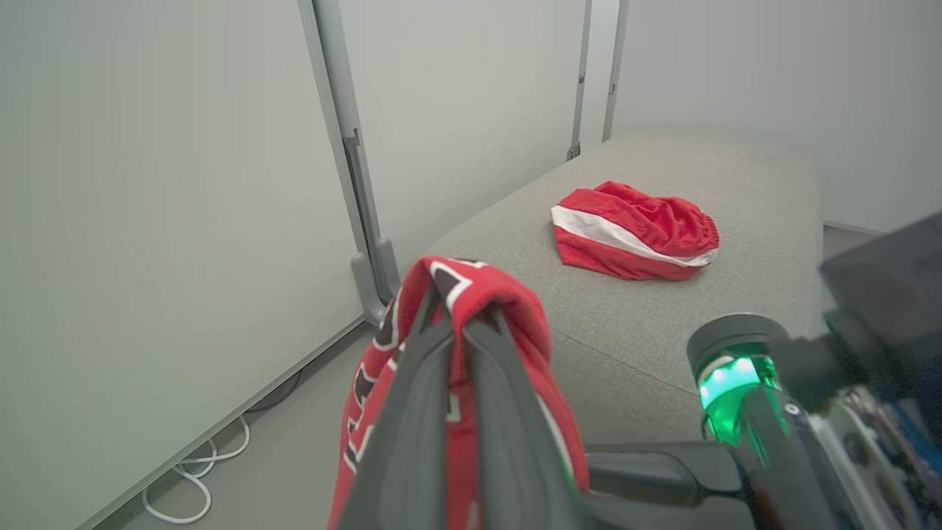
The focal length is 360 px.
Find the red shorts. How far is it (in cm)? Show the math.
Position in the image: (632, 232)
Opposite edges: (551, 213), (716, 254)
Apparent span = √((716 − 551)² + (254 − 213)²) = 170 px
Physical span ≈ 22.6 cm
Distance from the camera = focal length × physical span / apparent span = 360 × 22.6 / 170 = 47.9 cm
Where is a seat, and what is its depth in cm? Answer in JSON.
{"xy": [736, 192], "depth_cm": 66.7}
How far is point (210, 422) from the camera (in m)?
0.638
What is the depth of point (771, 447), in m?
0.098
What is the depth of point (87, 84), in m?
0.398
